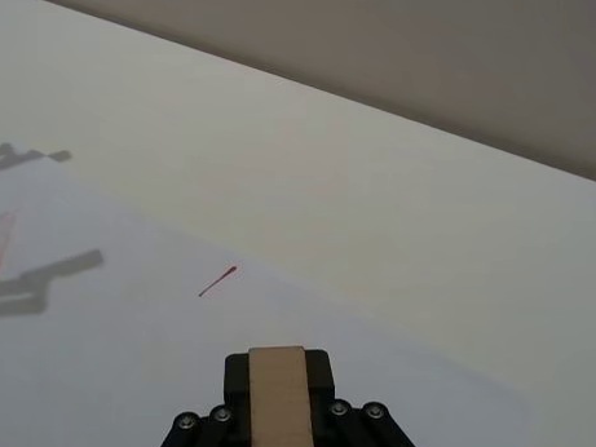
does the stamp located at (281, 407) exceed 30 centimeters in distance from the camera no
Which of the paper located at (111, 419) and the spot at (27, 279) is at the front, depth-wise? the paper located at (111, 419)
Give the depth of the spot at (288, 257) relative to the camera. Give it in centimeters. about 23.0 centimeters
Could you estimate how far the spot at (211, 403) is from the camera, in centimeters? about 18.5 centimeters
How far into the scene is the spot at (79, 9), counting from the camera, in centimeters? about 40.1 centimeters
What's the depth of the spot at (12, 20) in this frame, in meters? about 0.363 meters
